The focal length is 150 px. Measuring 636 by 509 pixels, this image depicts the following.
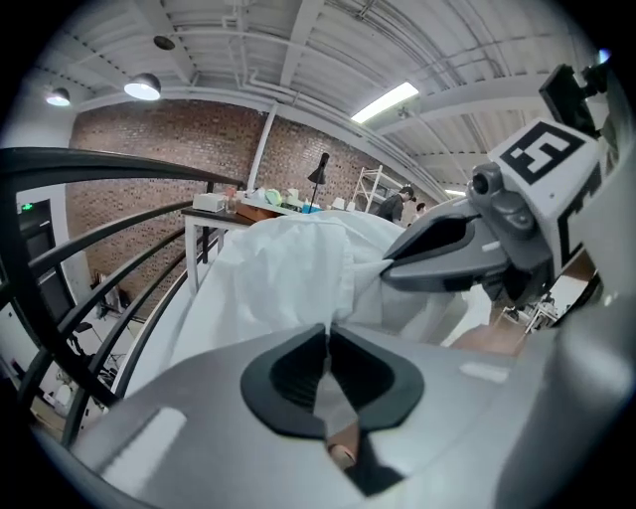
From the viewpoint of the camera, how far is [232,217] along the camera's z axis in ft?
2.461

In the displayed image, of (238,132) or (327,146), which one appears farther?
(327,146)

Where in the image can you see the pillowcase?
(287, 267)

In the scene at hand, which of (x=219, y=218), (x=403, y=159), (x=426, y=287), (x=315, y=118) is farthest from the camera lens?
(x=403, y=159)

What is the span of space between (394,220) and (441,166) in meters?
2.393

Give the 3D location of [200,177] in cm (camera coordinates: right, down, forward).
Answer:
(-85.4, -51.8, 82.7)

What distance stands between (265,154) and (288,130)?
63.2 cm

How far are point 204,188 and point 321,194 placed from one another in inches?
89.78

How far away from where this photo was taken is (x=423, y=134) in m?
2.190

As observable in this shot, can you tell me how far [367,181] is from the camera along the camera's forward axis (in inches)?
126.06

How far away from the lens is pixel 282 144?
94.99 inches

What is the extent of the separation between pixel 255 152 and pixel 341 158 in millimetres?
1700

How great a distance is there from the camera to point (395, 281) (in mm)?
120

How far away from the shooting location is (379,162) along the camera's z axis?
3146 mm

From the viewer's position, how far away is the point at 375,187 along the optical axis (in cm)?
264.5

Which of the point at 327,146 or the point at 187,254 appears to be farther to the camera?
the point at 327,146

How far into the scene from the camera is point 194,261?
2.440ft

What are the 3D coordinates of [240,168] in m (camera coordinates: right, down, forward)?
(-1.464, -1.500, 2.342)
